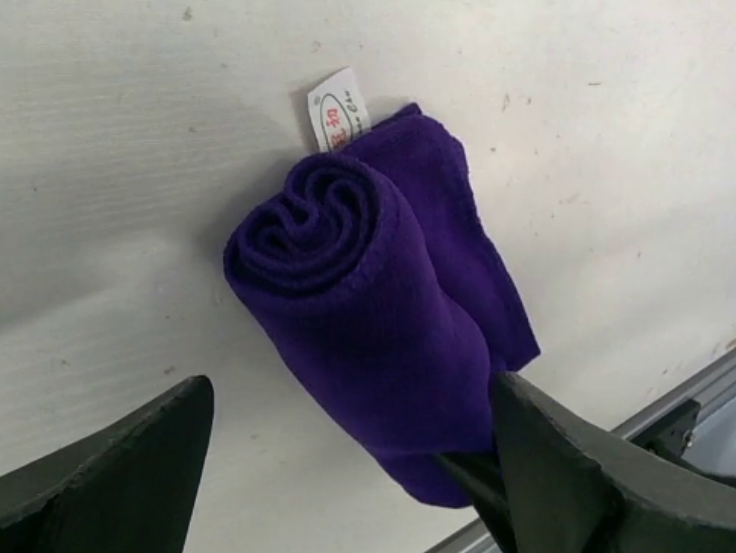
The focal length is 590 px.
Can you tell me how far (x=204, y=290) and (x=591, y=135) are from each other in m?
0.208

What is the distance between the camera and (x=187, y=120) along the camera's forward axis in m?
0.172

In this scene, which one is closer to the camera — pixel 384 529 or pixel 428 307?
pixel 428 307

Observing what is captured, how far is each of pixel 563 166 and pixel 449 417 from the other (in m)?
0.153

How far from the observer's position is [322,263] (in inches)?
6.65

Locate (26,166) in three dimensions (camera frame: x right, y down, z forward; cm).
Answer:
(-8.7, -2.8, 15.2)

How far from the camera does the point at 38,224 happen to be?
0.158 metres

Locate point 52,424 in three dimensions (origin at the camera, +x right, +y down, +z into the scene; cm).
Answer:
(-9.6, 4.5, 18.2)

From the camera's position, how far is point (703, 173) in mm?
390

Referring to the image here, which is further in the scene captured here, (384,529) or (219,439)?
(384,529)

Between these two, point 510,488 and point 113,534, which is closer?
point 113,534

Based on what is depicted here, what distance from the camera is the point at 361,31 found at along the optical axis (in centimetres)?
19.5

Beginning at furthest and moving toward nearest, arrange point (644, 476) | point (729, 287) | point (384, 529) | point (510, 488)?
point (729, 287) → point (384, 529) → point (510, 488) → point (644, 476)

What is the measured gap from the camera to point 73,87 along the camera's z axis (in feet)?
0.497

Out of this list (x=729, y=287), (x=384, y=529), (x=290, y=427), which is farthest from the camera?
(x=729, y=287)

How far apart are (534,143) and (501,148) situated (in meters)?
0.023

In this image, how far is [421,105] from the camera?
221 mm

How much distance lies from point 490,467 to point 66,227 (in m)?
0.158

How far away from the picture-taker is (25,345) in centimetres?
16.8

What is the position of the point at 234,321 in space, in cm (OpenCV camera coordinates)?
(-4.7, 1.6, 20.8)

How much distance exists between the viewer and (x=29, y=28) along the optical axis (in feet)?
0.464

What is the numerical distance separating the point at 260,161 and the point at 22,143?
6.7cm

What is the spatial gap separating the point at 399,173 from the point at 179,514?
13.4cm
